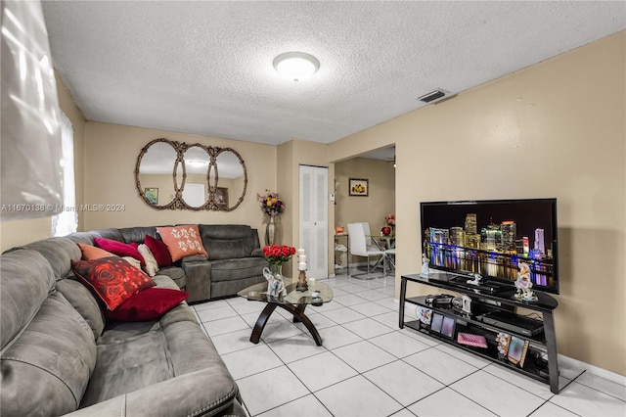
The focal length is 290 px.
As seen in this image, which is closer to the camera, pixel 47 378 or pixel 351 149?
pixel 47 378

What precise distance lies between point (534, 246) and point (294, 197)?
3382mm

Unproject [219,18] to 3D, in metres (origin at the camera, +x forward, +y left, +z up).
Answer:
(1.90, 0.60, 1.23)

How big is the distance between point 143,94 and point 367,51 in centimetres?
232

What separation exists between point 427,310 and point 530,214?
1258 millimetres

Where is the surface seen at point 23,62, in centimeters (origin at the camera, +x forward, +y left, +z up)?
(33, 33, 16)

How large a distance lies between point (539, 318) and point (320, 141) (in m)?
3.80

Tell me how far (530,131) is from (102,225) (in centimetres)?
502

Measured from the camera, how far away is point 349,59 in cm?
238

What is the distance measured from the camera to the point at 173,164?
449 centimetres

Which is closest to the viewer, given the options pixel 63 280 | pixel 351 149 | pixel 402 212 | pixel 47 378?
pixel 47 378

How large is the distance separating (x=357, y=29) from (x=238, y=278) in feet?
10.8

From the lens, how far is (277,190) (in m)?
5.43

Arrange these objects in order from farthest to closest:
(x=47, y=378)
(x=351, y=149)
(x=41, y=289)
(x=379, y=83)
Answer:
(x=351, y=149) → (x=379, y=83) → (x=41, y=289) → (x=47, y=378)

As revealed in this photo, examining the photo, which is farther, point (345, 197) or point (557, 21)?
point (345, 197)

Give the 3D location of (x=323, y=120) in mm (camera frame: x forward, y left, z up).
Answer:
(3941, -138, 1176)

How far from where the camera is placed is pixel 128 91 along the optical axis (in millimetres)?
2971

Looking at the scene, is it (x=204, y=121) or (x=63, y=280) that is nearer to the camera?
(x=63, y=280)

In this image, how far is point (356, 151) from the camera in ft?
15.0

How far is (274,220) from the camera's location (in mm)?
5270

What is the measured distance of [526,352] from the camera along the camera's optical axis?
215cm

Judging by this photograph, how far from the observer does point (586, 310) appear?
217 cm

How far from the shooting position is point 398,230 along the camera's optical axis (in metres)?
3.70
